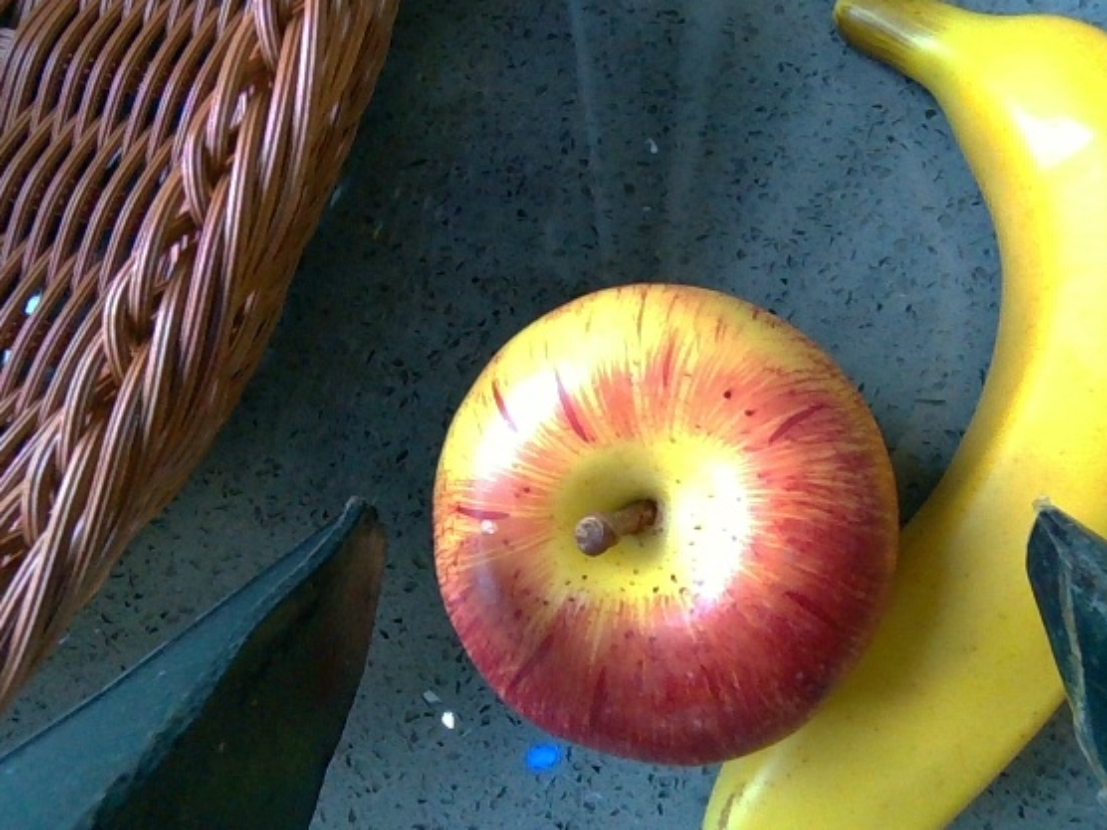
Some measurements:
Prompt: Would you say the wicker basket at pixel x=192, y=24 is farther from the viewer than the red apple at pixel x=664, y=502, or closer to the viewer? Format: JSON
Response: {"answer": "farther"}

Prompt: Which horizontal direction does the red apple take toward the wicker basket at pixel x=192, y=24 in this image, right or left? Format: JSON
Response: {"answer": "left"}

Prompt: To be placed on the wicker basket at pixel x=192, y=24, does the red apple have to go down or up in the frame? Format: JSON
Response: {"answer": "up"}

Prompt: Hey, can you tell me if the red apple is narrower than 3 centimeters? Format: JSON
Response: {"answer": false}

